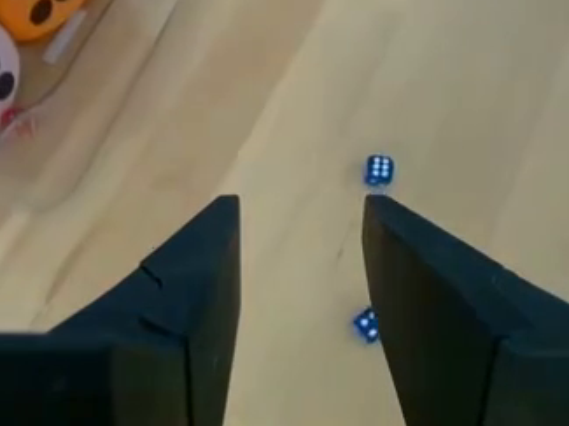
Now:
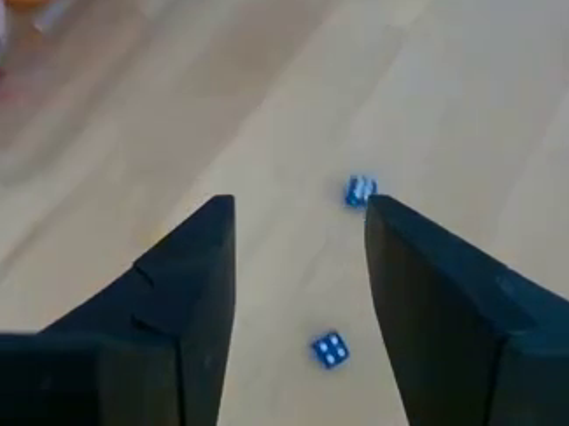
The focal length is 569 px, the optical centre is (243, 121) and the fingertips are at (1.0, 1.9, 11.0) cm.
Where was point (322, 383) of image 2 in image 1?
[365, 356]
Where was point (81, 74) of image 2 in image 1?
[95, 98]
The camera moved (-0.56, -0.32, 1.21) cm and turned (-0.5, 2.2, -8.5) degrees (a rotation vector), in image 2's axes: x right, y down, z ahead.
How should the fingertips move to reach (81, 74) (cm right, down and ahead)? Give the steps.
Same point in image 1: (95, 98)
Lens distortion: small
Corrected for the turn = (95, 98) rotated by (0.5, -2.2, 8.5) degrees = (77, 69)
Shift in y = 69 - 74 = -5 px, too small to triangulate
Estimated depth ~ 32.8 cm
Right of the camera = (x - centre x) * depth / focal length = (81 - 243) * 32.8 / 569 = -9.3 cm
Down from the camera = (y - centre y) * depth / focal length = (74 - 121) * 32.8 / 569 = -2.7 cm
From the fingertips = (right, down, depth) - fingertips = (-9.3, -2.7, 32.8) - (1.0, 1.9, 11.0) = (-10.3, -4.6, 21.8) cm
Would closing now pinch that exact spot? no
